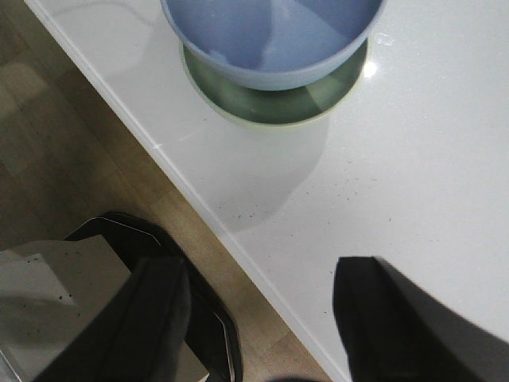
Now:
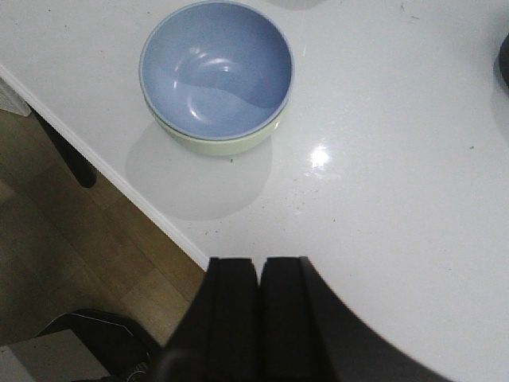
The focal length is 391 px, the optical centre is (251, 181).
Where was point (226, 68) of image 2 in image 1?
[284, 9]
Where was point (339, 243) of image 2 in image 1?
[392, 247]
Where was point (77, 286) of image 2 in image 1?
[109, 188]
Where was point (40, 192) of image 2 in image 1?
[72, 88]
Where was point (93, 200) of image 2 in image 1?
hidden
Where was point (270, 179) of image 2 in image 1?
[321, 159]
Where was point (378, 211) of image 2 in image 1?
[445, 213]
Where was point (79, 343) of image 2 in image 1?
[109, 249]
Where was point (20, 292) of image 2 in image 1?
[55, 188]
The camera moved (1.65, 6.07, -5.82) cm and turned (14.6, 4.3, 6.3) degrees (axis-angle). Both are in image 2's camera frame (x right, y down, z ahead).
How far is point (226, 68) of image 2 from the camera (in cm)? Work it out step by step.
Same point in image 1: (284, 9)
Lens distortion: small
Without the rotation = (284, 9) rotated by (-14.6, -4.3, -6.3) degrees = (241, 117)
Shift in y = 117 − 68 = 49 px
Pixels from centre = 117 − 181 = -64 px
Depth = (focal length × move down − pixels from centre × move ahead) / shift = (391 × 6.07 − (-64) × (-5.82)) / 49 = (2373.37 − 372.48) / 49 = 2000.89 / 49 = 40.8 cm
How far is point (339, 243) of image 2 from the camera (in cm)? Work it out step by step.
Same point in image 1: (392, 247)
Lens distortion: small
Without the rotation = (392, 247) rotated by (-14.6, -4.3, -6.3) degrees = (381, 337)
Shift in y = 337 − 243 = 94 px
Pixels from centre = 337 − 181 = 156 px
Depth = (focal length × move down − pixels from centre × move ahead) / shift = (391 × 6.07 − 156 × (-5.82)) / 94 = (2373.37 − (-907.92)) / 94 = 3281.29 / 94 = 34.9 cm
